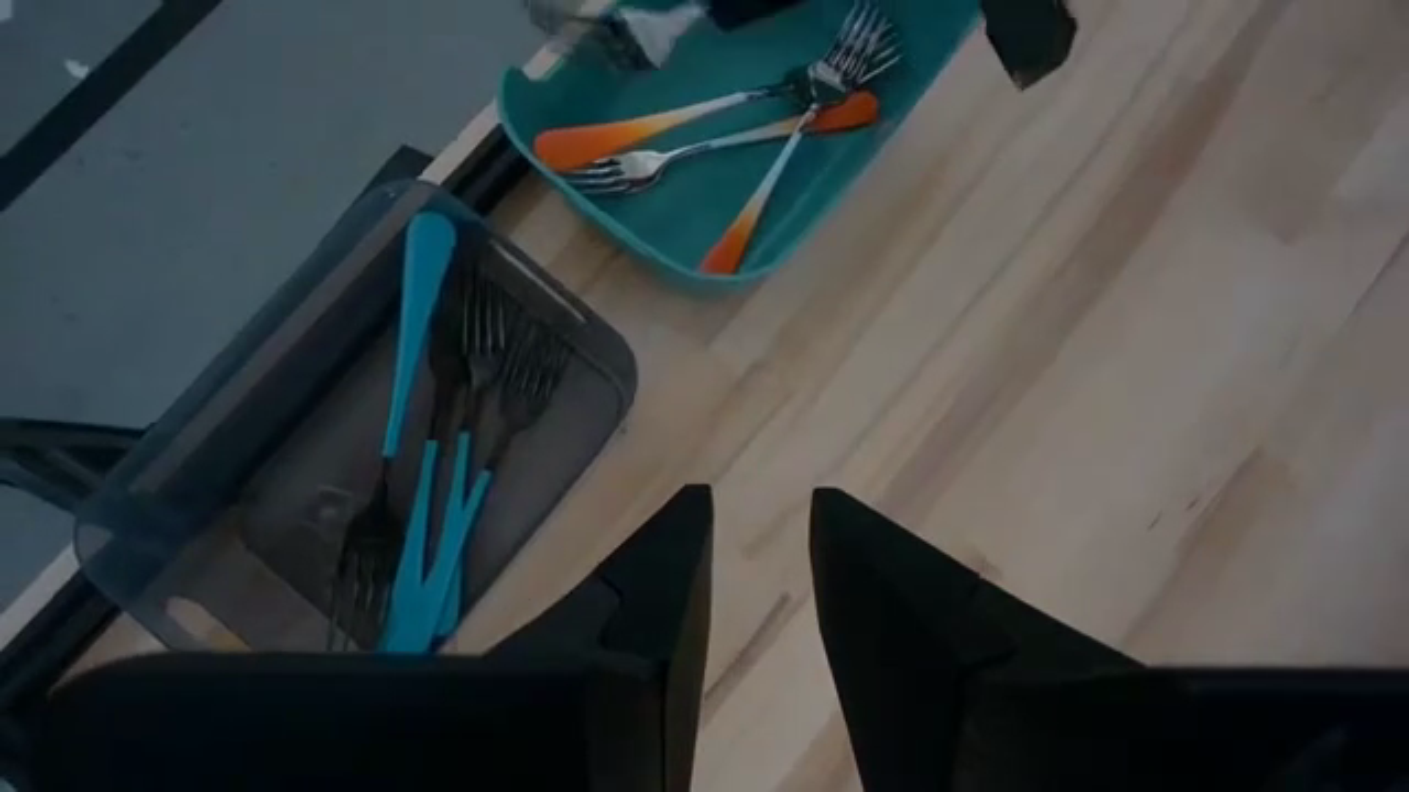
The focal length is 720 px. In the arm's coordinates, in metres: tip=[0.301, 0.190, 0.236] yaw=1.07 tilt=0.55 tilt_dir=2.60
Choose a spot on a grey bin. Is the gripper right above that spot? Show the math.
Grey bin: at (595, 361)
Going straight down, the gripper lands at: (721, 542)
Error right in the image: about -0.063 m
Error up in the image: about 0.088 m
Image right, in the arm's axes = (cos(yaw), sin(yaw)) = (cos(1.07), sin(1.07)) = (0.480, 0.877)
Image up, in the arm's axes = (-sin(yaw), cos(yaw)) = (-0.877, 0.480)
Move = error right * image right + error up * image up = -0.063 * (0.480, 0.877) + 0.088 * (-0.877, 0.480) = (-0.107, -0.013) m
New position = tip + move = (0.301, 0.190) + (-0.107, -0.013) = (0.194, 0.177) m
Length of the move = sqrt((-0.107)^2 + (-0.013)^2) = 0.108 m
Lined up (within 0.02 m)? 0.108 >= 0.02, so no
